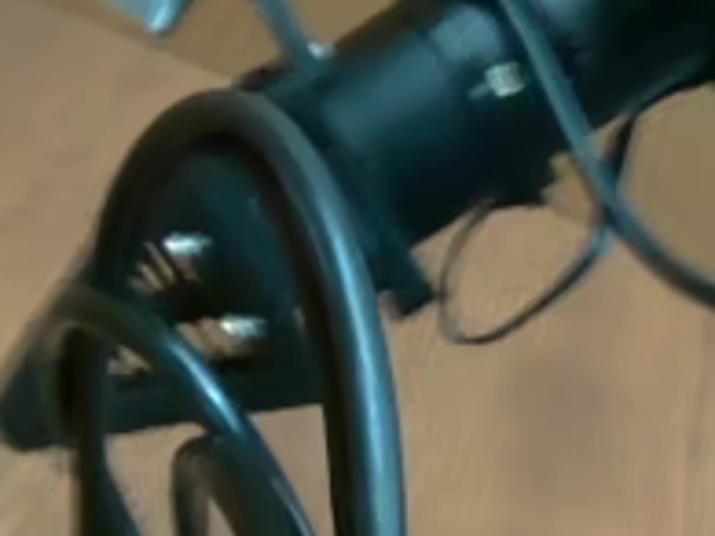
Input: Identify the one closer to the camera: the spot at 251,306 or the spot at 67,504. Return JSON.
Output: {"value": "spot at 251,306"}
Input: Identify the one closer to the camera: the spot at 628,442 or the spot at 361,145. Return JSON.
Output: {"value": "spot at 361,145"}
Input: So how far away from us is the spot at 243,350 in this picture (meters)? Roughly is fine. Return JSON.
Output: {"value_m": 0.27}
Input: How far is the spot at 45,424 to the spot at 412,280 (meters)? Roughly is fine. Return JSON.
Output: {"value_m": 0.09}
Input: What's the depth of the spot at 412,280 in this frame (meters)? Roughly is fine. Return JSON.
Output: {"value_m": 0.28}
Input: Could you work out the distance between the spot at 243,350 and the spot at 67,504 (meters)? Roughly is fine. Return JSON.
Output: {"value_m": 0.40}
